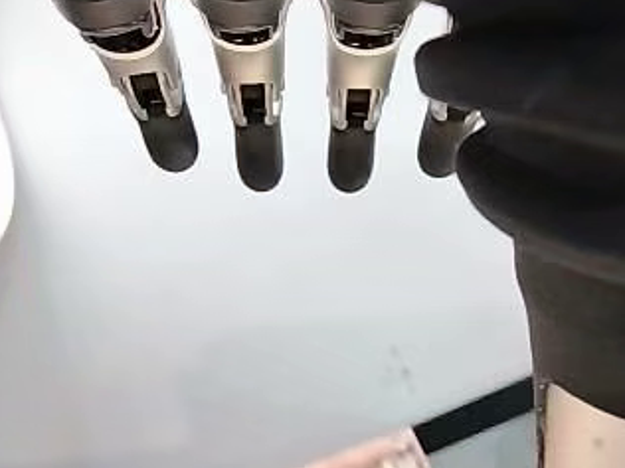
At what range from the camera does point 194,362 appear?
29.19 inches

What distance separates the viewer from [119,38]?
128 mm

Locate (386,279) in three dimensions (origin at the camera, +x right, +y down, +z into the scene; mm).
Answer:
(93, 58, 743)

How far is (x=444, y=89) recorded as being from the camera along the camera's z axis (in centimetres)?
7.4

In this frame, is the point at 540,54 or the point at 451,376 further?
the point at 451,376

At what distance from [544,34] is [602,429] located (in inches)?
2.18

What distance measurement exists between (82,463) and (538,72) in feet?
2.578

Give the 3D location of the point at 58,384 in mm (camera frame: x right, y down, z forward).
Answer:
(-326, 194, 757)

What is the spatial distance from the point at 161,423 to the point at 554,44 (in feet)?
2.422

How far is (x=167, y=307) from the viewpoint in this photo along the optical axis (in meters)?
0.773

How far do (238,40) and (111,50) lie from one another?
0.100 feet

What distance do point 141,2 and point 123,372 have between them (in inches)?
27.86

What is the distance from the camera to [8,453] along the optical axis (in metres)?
0.735

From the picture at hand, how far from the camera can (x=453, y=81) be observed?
71 mm

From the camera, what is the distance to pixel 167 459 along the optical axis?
704mm

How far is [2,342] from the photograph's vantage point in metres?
0.787

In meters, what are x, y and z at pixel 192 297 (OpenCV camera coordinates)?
(-0.154, 0.083, 0.773)

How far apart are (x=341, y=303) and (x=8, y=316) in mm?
444

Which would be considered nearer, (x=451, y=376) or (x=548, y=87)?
(x=548, y=87)

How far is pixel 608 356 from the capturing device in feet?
0.253
